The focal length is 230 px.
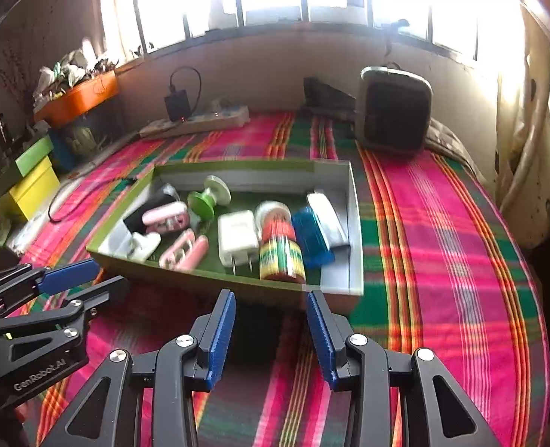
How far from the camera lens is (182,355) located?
2.54 inches

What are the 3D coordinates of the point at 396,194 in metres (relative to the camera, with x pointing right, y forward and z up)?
(0.144, 0.244, 0.036)

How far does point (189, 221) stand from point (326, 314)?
0.182 meters

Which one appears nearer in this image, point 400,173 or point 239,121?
point 400,173

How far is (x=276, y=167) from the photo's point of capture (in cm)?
24.2

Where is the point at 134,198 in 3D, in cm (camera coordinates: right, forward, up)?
(-16.5, 23.5, 3.3)

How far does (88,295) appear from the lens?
103mm

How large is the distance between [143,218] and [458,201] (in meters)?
0.378

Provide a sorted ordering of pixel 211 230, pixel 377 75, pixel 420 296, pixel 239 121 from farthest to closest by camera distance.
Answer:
pixel 239 121 → pixel 377 75 → pixel 211 230 → pixel 420 296

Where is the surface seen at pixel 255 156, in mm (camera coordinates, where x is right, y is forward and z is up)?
(-27, 320, 97)

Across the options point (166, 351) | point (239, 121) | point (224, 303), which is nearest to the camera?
point (166, 351)

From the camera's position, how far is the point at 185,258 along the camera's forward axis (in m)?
0.174

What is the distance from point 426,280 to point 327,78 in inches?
17.37

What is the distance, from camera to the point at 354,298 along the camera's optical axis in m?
0.128

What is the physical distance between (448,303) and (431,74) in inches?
19.23

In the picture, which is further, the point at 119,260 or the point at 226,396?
the point at 119,260

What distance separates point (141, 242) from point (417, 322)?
0.774ft

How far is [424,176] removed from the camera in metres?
0.275

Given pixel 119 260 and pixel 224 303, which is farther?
pixel 119 260

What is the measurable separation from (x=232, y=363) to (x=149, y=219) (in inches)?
6.01

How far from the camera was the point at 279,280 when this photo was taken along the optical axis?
14.2 centimetres

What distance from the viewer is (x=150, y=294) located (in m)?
0.169

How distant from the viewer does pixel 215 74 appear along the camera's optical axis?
446 mm
